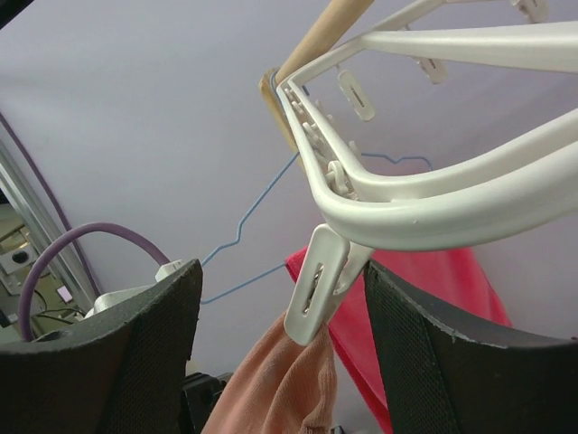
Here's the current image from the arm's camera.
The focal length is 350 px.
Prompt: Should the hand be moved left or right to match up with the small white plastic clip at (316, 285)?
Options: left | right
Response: right

